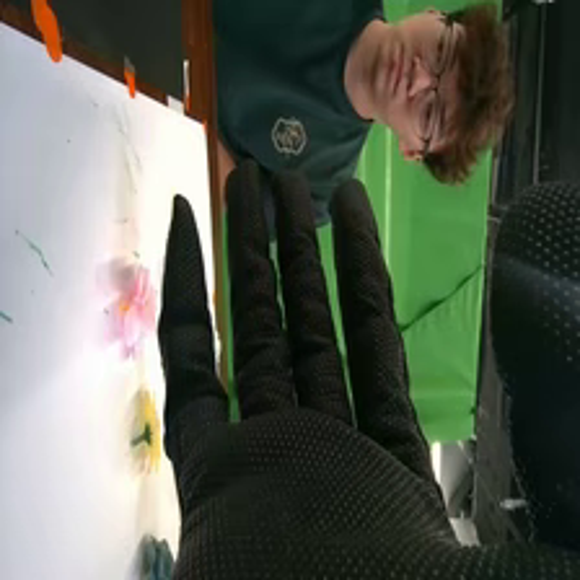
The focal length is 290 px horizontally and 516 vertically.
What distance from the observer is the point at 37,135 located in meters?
0.17

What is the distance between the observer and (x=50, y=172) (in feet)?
0.59

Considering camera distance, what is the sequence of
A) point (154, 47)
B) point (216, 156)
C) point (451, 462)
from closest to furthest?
point (154, 47), point (216, 156), point (451, 462)

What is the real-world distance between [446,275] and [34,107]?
1523mm

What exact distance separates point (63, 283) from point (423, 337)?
1.47 meters

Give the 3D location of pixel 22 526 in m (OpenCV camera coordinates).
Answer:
(-0.147, 0.073, 0.158)

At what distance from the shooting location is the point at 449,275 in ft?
4.61

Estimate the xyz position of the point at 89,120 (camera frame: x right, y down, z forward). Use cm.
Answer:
(-14.8, -6.9, 21.1)

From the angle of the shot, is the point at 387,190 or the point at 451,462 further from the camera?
the point at 451,462

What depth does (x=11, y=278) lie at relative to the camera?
15.6 centimetres

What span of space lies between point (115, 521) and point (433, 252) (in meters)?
1.45

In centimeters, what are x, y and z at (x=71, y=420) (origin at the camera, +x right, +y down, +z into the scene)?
(-14.5, 4.9, 19.0)

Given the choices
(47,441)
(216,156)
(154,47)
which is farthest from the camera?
(216,156)

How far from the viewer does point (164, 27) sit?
0.33 m

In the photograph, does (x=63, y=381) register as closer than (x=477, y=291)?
Yes

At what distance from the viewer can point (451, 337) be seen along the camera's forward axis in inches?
55.84

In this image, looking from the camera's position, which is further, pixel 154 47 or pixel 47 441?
pixel 154 47

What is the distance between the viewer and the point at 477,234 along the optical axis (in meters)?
1.39

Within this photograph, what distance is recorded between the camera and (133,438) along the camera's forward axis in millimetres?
253

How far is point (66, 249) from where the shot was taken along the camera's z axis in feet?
0.62

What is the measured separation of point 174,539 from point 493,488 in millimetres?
3043

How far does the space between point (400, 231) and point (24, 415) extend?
4.684ft

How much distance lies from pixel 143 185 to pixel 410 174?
4.420ft
